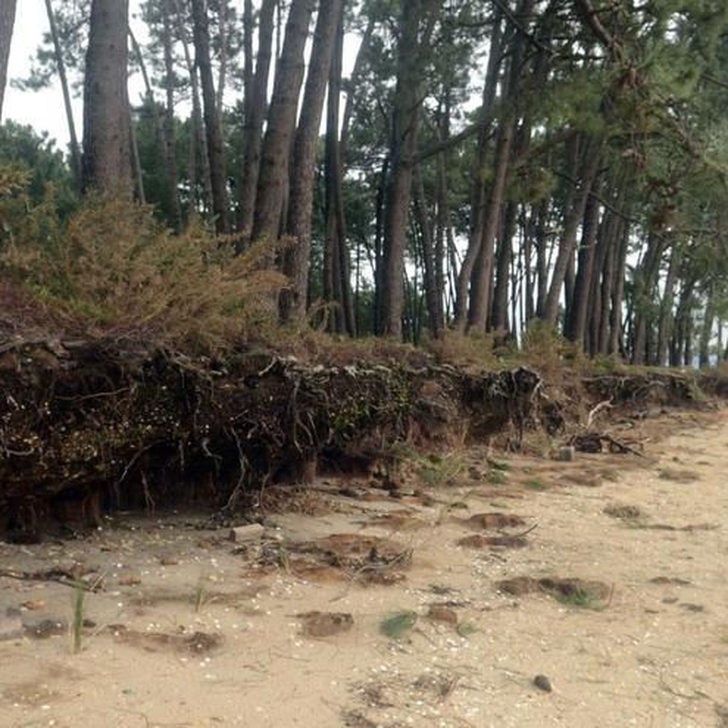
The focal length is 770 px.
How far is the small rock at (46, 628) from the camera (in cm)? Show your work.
Opposite edges: (24, 633), (68, 625)
True size ≈ 17.1 cm
Apparent size = √((68 − 24)² + (633 − 625)²) = 45 px
Depth = focal length × true size / apparent size = 770 × 17.1 / 45 = 292.6 cm
